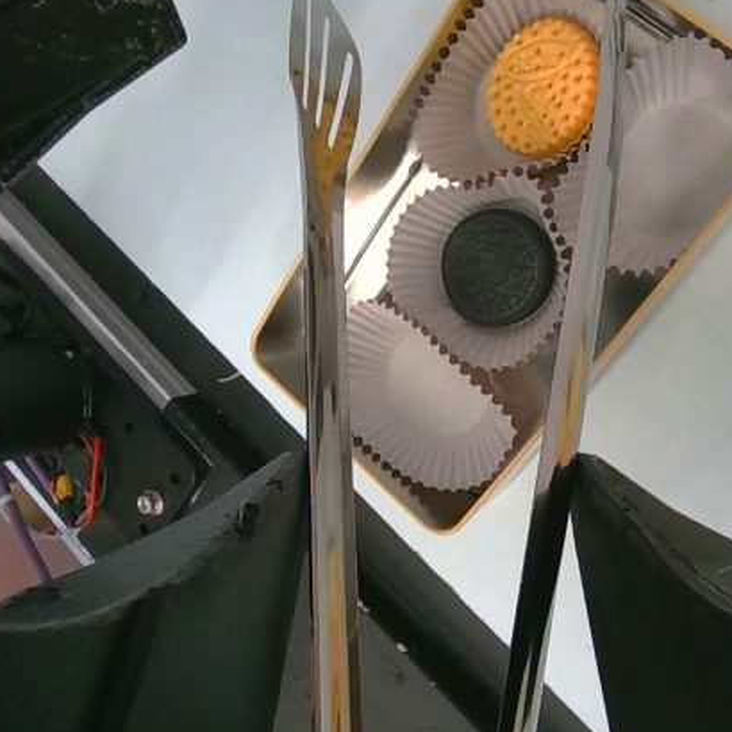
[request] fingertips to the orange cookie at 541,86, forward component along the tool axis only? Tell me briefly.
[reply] 162 mm more.
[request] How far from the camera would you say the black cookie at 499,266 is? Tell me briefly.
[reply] About 273 mm.
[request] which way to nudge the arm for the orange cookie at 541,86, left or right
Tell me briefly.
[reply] Right, no doubt.
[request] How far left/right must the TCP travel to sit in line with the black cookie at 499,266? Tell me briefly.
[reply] It's 22 mm to the right.
